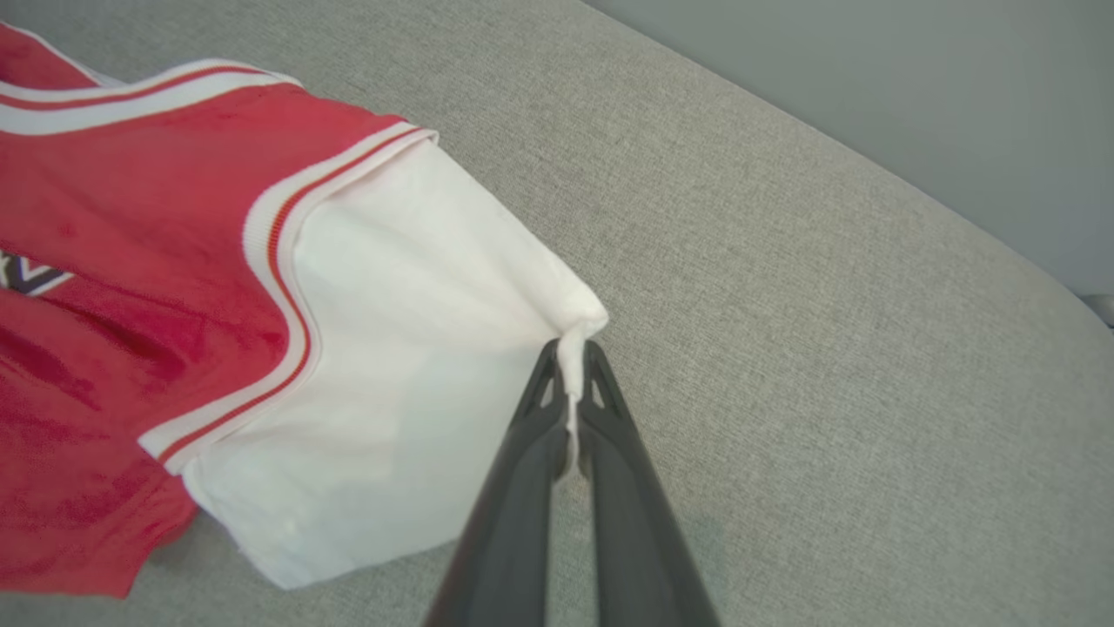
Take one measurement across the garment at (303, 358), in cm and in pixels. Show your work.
Actual size ≈ 16.8 cm
Endpoints: (303, 90), (303, 583)
Apparent size = 583 − 90 = 493 px
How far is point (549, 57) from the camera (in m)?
0.214
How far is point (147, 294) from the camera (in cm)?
13.6
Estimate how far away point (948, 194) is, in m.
0.381
